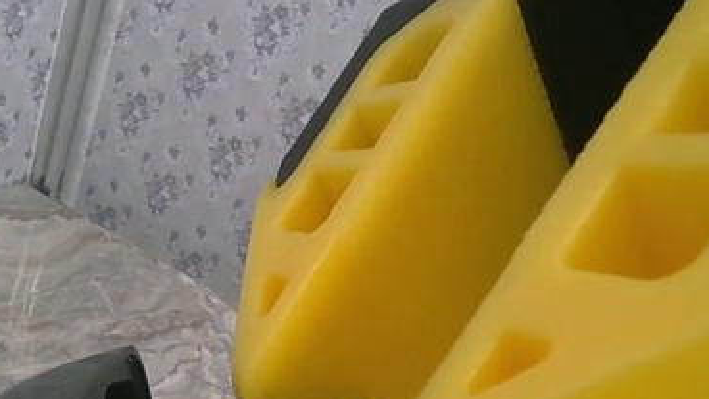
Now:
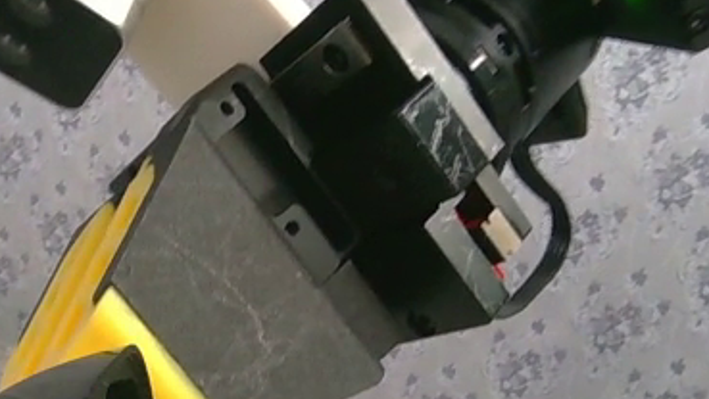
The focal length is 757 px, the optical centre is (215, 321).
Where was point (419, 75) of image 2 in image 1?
out of view
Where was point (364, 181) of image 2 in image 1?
moved
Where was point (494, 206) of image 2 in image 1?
moved
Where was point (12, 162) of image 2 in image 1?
[198, 79]
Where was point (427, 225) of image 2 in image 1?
moved
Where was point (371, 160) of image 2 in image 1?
moved
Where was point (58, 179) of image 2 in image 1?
[241, 103]
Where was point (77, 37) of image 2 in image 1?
moved
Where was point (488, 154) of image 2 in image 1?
moved
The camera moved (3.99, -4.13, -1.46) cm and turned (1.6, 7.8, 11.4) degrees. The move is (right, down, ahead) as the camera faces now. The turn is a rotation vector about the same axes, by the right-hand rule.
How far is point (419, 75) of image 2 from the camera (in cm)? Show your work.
Same point in image 1: out of view, so can't triangulate
Estimated depth ≈ 13.4 cm
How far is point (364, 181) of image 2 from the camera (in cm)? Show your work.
Same point in image 1: it moved, so can't triangulate
Estimated depth ≈ 14.4 cm
